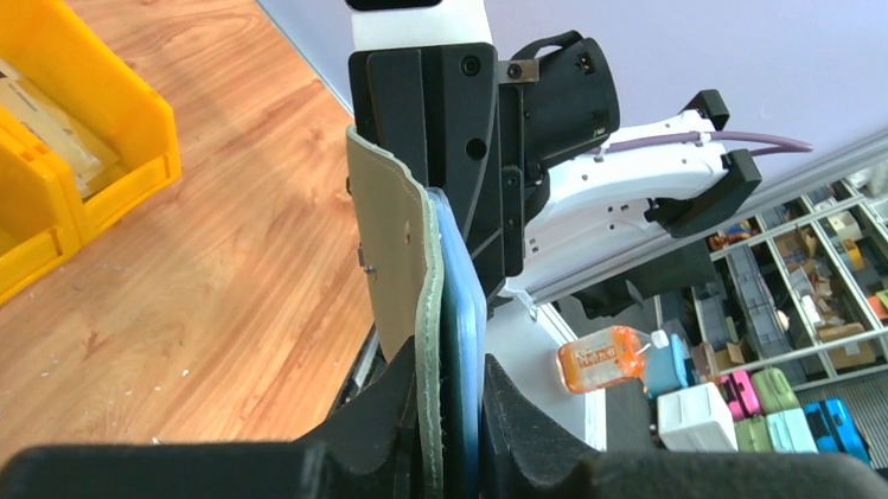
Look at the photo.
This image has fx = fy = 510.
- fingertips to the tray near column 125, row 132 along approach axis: 29 cm.
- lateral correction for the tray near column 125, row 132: Left 29 cm.
